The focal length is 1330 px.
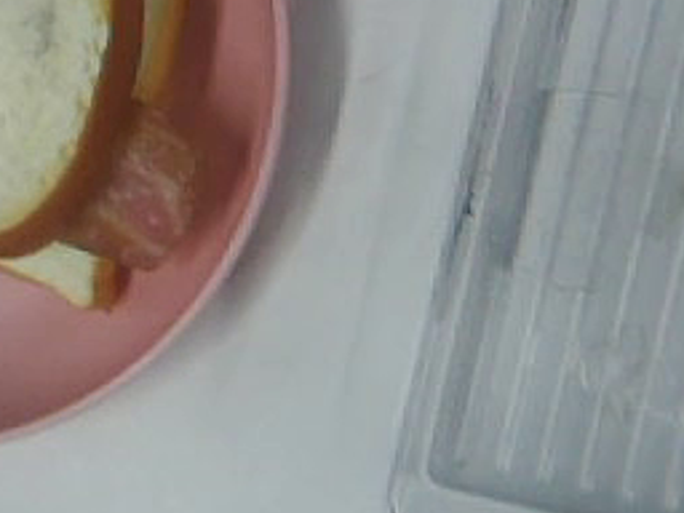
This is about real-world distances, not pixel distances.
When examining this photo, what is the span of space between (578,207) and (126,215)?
119mm

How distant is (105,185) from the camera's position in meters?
0.34

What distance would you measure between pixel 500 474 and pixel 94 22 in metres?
0.16

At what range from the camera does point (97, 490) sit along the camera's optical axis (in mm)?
376

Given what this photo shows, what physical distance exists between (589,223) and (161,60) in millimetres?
121

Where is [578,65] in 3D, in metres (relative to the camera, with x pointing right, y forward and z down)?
(0.062, 0.360, -0.050)

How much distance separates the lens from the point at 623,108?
359 mm

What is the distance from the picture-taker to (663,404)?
0.36m

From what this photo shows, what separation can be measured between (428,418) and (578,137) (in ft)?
0.28

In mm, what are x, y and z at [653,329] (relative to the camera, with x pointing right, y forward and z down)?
(81, 359, 19)

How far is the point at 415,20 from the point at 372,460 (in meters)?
0.12

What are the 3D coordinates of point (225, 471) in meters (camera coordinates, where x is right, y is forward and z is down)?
(-0.033, 0.372, 0.060)

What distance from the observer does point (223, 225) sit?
352mm

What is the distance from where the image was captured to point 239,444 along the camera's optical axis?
0.37 metres

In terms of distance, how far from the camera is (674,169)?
0.36 meters

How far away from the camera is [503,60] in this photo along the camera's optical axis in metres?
0.36

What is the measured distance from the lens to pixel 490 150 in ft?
1.19

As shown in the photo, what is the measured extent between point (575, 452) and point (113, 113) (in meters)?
0.15
